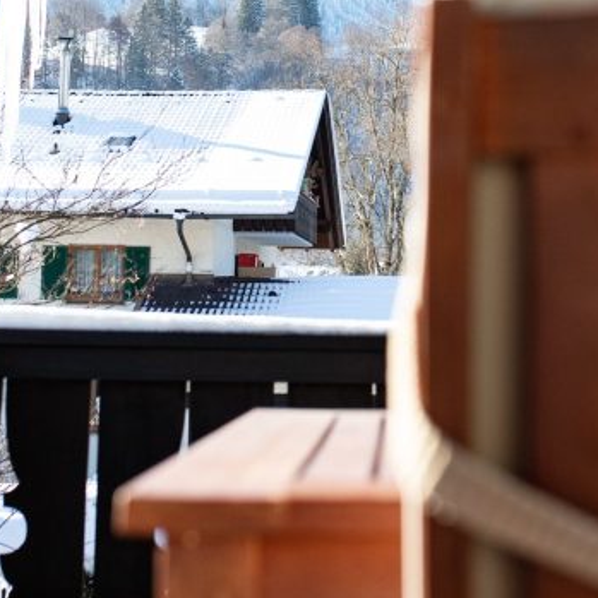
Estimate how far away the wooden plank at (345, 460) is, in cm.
91.6
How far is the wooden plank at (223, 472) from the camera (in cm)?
81.9
